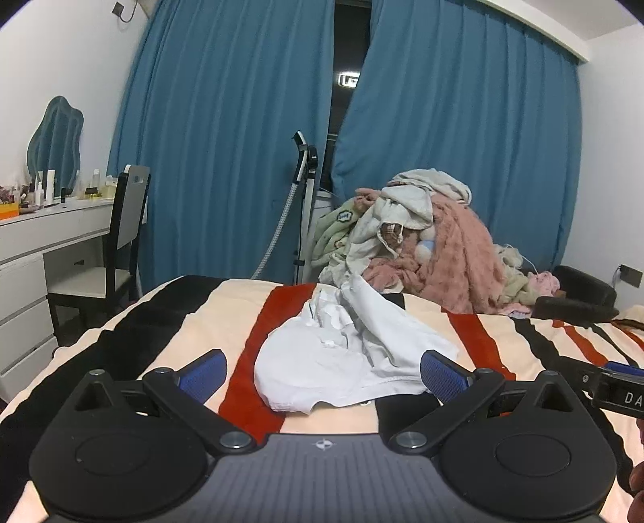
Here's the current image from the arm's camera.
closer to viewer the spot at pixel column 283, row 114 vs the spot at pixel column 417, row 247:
The spot at pixel column 417, row 247
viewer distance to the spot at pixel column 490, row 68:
1.39 metres
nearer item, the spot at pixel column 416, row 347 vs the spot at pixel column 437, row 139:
The spot at pixel column 416, row 347
